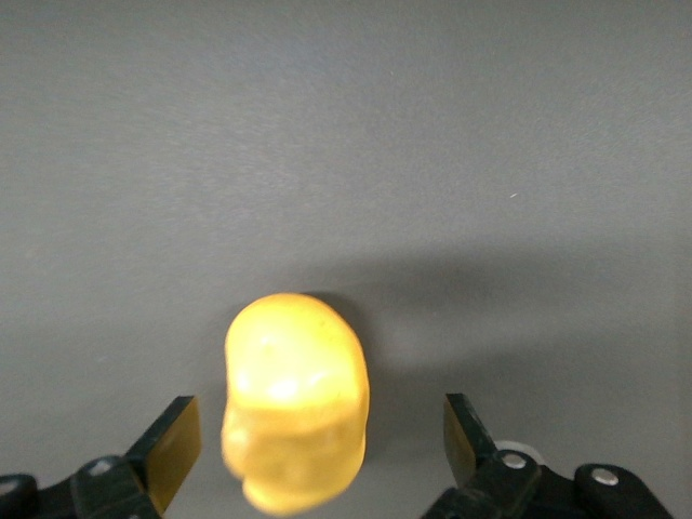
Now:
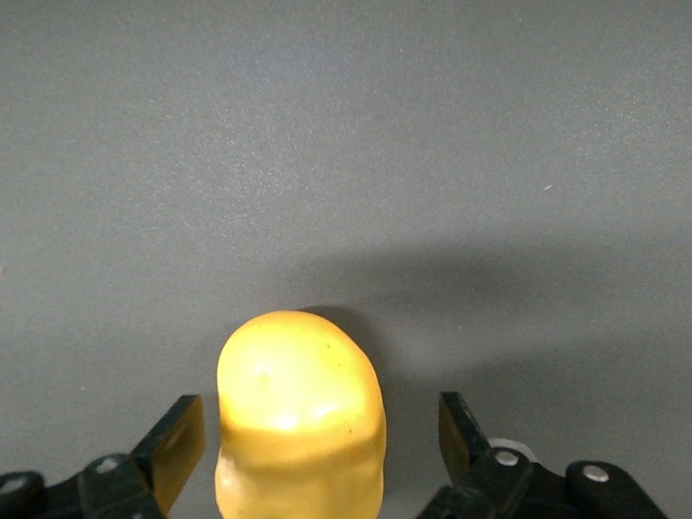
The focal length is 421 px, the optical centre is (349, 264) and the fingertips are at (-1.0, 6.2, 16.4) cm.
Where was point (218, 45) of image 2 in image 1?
[232, 61]
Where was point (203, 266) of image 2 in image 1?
[213, 254]
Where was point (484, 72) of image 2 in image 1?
[462, 94]
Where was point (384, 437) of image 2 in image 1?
[367, 403]
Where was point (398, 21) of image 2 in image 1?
[390, 47]
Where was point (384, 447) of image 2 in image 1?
[367, 412]
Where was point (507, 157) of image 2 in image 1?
[479, 168]
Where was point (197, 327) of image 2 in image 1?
[206, 306]
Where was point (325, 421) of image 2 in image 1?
[319, 385]
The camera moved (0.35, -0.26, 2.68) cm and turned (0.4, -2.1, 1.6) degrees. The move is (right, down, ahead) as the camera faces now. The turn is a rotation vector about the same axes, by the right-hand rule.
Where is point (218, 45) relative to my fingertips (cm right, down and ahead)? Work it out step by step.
In image 1: (232, 61)
Lens distortion: small
Corrected for the turn = (232, 61) rotated by (-0.4, 2.1, -1.6) degrees = (243, 70)
Shift in x = 243 - 218 = 25 px
Pixels from centre = 243 - 349 = -106 px
Depth = (focal length × move right - pixels from centre × move ahead) / shift = (421 × 0.35 - (-106) × 2.68) / 25 = (147.35 - (-284.08)) / 25 = 431.43 / 25 = 17.3 cm
Right of the camera = (x - centre x) × depth / focal length = (218 - 349) × 17.3 / 421 = -5.4 cm
Down from the camera = (y - centre y) × depth / focal length = (45 - 264) × 17.3 / 421 = -9.0 cm
Offset = (right, down, depth) - fingertips = (-5.4, -9.0, 17.3) - (-1.0, 6.2, 16.4) = (-4.4, -15.2, 0.9) cm
Between the fingers? no
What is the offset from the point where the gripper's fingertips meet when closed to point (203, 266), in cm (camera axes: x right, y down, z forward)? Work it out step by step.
In image 1: (213, 254)
Lens distortion: small
Corrected for the turn = (213, 254) rotated by (-0.4, 2.1, -1.6) degrees = (230, 261)
Shift in x = 230 - 203 = 27 px
Pixels from centre = 230 - 349 = -119 px
Depth = (focal length × move right - pixels from centre × move ahead) / shift = (421 × 0.35 - (-119) × 2.68) / 27 = (147.35 - (-318.92)) / 27 = 466.27 / 27 = 17.3 cm
Right of the camera = (x - centre x) × depth / focal length = (203 - 349) × 17.3 / 421 = -6.0 cm
Down from the camera = (y - centre y) × depth / focal length = (266 - 264) × 17.3 / 421 = 0.1 cm
Offset = (right, down, depth) - fingertips = (-6.0, 0.1, 17.3) - (-1.0, 6.2, 16.4) = (-5.0, -6.1, 0.9) cm
Between the fingers? no
